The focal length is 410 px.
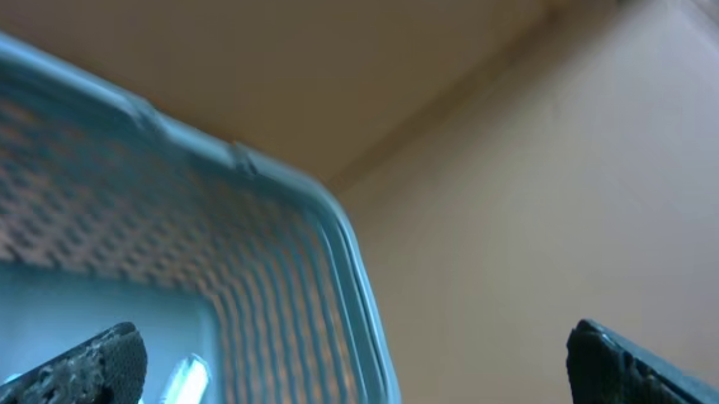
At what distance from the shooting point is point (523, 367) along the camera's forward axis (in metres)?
0.610

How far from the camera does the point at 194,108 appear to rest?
55.5 cm

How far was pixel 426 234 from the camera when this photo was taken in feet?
2.518

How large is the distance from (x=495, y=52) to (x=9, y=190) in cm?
65.5

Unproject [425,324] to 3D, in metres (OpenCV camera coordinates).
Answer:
(0.116, 0.216, 0.724)

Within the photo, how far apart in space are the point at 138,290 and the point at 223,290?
10.6 centimetres

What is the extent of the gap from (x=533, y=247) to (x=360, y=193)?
345 mm

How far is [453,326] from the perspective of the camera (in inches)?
27.27

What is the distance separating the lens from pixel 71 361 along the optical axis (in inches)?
2.90

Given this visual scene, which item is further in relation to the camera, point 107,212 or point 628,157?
point 628,157

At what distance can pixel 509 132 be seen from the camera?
72.4 centimetres

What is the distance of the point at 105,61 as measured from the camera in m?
0.455

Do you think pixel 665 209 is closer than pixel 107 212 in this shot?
No

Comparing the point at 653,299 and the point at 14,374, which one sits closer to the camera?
the point at 14,374

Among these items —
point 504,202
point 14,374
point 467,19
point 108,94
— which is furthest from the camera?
point 504,202

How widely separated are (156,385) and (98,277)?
0.145 metres

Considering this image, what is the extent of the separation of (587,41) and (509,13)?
17.5 cm

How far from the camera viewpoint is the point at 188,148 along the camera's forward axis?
38.8 cm

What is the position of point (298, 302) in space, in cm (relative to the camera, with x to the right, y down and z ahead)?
(-7.4, 12.2, 50.0)

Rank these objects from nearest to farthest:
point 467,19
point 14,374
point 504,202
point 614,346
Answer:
point 614,346 → point 14,374 → point 467,19 → point 504,202

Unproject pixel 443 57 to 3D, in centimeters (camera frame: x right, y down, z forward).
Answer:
(13.0, -22.4, 63.6)

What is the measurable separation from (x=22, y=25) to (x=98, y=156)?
0.560 ft

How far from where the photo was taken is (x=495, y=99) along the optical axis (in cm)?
74.2
